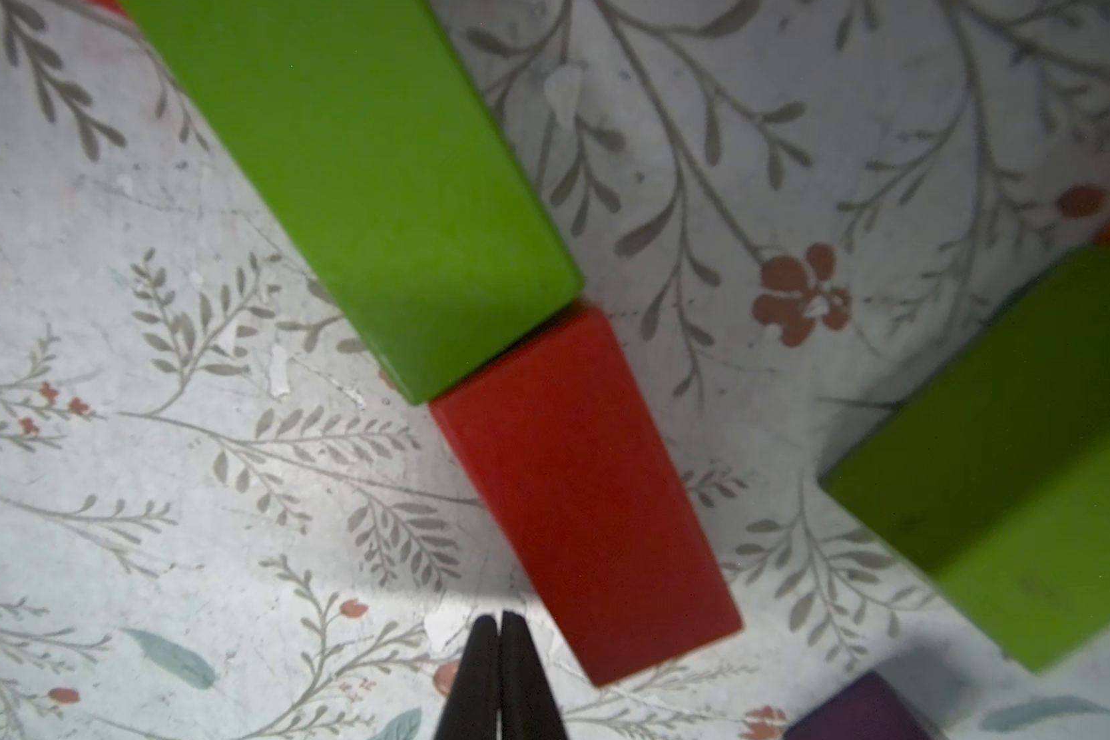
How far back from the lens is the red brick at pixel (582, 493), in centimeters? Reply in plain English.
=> The distance between the lens and the red brick at pixel (582, 493) is 6.9 centimeters.
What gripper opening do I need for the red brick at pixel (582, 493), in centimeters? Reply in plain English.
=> The width across the red brick at pixel (582, 493) works out to 2.8 centimeters.
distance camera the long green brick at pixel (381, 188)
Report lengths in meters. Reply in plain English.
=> The camera sees the long green brick at pixel (381, 188) at a depth of 0.055 meters.
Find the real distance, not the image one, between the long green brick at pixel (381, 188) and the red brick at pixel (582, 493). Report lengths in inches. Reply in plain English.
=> The long green brick at pixel (381, 188) and the red brick at pixel (582, 493) sit about 1.9 inches from each other.
